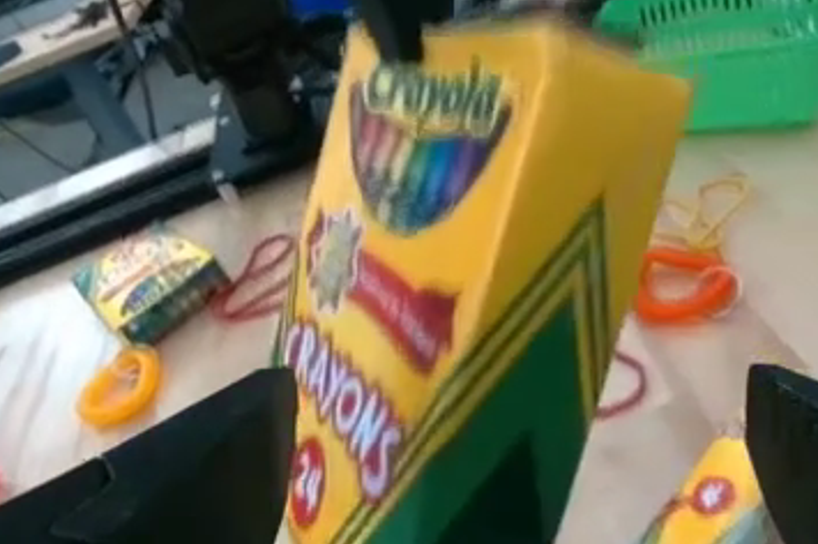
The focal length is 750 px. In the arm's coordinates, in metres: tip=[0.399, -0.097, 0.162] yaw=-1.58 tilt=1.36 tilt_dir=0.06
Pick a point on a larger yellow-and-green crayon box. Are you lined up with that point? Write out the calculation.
Larger yellow-and-green crayon box: at (496, 153)
Going straight down, the gripper lands at: (529, 404)
Error right in the image: about 0.007 m, ignoring height (the point only appears left of the landing spot because of the viewpoint)
Error up in the image: about 0.015 m
Image right, in the arm's axes = (cos(yaw), sin(yaw)) = (cos(-1.58), sin(-1.58)) = (-0.009, -1.000)
Image up, in the arm's axes = (-sin(yaw), cos(yaw)) = (1.000, -0.009)
Move = error right * image right + error up * image up = 0.007 * (-0.009, -1.000) + 0.015 * (1.000, -0.009) = (0.015, -0.007) m
Goal = tip + move = (0.399, -0.097) + (0.015, -0.007) = (0.414, -0.104) m
Distance to move = sqrt(0.015^2 + (-0.007)^2) = 0.017 m
Lined up (within 0.02 m)? 0.017 < 0.02, so yes
